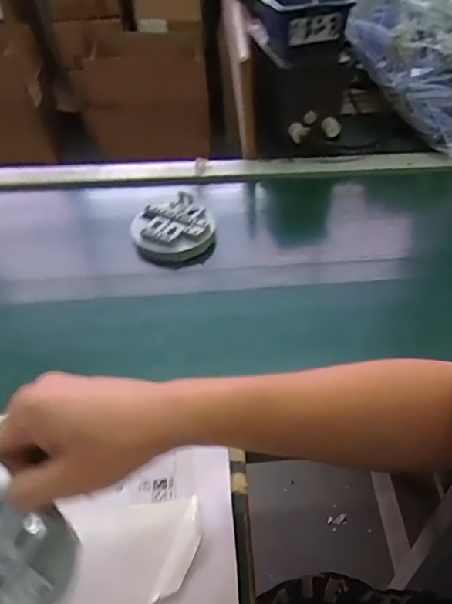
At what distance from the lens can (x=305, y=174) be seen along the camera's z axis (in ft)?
2.574

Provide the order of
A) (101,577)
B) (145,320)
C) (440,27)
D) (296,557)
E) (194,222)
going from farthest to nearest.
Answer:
(296,557) > (440,27) > (194,222) > (145,320) > (101,577)

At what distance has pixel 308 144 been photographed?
2.598ft

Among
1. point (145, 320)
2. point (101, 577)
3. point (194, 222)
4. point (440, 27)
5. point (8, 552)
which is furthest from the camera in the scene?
point (440, 27)

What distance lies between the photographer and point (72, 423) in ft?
0.963

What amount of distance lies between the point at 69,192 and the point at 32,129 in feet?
4.863

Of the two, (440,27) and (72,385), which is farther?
(440,27)

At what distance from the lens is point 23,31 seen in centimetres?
230.6

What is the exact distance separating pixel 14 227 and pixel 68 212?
0.291ft

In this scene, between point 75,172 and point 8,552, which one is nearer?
point 8,552

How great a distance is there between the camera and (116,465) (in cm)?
29.0

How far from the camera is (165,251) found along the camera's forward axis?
0.644 metres

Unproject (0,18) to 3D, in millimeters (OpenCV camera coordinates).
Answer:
(-825, -1011, 2286)

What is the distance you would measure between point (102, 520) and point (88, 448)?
137mm

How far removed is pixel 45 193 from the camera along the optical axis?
786 mm

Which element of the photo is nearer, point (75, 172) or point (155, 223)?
point (155, 223)

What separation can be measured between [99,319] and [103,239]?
0.272 m

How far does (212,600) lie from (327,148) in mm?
655

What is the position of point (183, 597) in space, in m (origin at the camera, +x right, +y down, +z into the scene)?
(-0.032, 0.221, 0.335)

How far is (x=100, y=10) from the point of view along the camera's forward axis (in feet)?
6.849

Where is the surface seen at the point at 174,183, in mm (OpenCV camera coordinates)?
(-66, -155, 777)

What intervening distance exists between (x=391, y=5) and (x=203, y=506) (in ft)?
2.581

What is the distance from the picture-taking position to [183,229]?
0.654 metres
